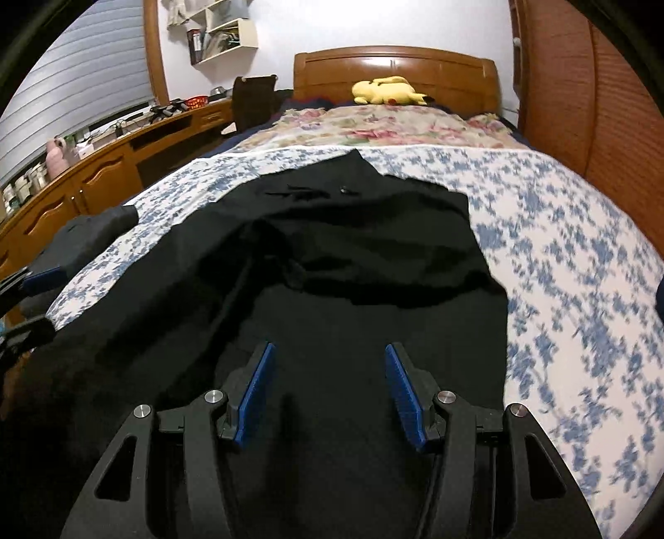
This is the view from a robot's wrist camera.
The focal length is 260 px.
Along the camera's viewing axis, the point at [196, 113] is 1.37 m out.
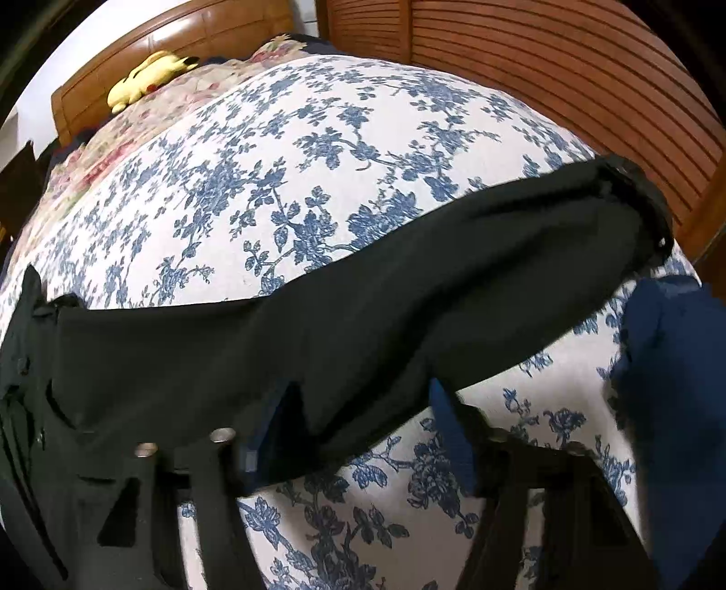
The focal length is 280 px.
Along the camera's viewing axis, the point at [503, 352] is 0.11 m out.
